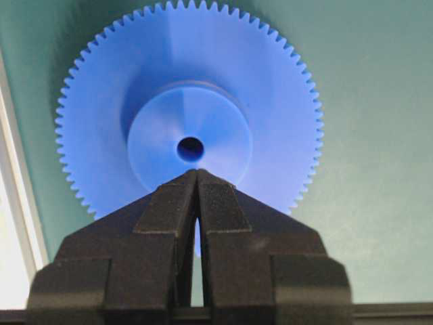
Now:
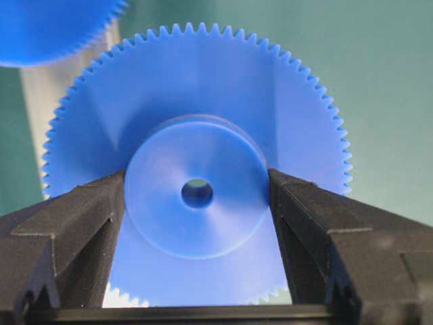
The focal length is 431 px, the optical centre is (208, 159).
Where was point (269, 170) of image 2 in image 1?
moved
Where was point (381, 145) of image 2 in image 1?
[374, 144]
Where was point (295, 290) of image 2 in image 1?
on the gripper
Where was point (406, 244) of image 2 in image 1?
on the gripper
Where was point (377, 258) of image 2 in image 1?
on the gripper
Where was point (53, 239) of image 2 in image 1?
on the gripper
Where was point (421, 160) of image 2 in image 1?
[429, 164]
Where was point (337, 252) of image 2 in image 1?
on the gripper
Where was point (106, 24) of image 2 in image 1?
out of view
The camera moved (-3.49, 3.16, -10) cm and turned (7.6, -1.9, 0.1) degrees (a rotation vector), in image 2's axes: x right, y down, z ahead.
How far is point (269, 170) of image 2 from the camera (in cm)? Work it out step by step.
In image 1: it moved, so can't triangulate
Depth ≈ 15.7 cm
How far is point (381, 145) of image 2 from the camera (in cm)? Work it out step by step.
In image 1: (374, 144)
Lens distortion: small
Without the rotation = (374, 144) rotated by (-7.6, 1.9, -0.1) degrees = (391, 201)
Shift in y = 201 - 145 = 56 px
Pixels from centre = 201 - 159 = 42 px
Depth = (focal length * move down - pixels from centre * move ahead) / shift = (431 * 3.16 - 42 * (-10)) / 56 = (1361.96 - (-420)) / 56 = 1781.96 / 56 = 31.8 cm
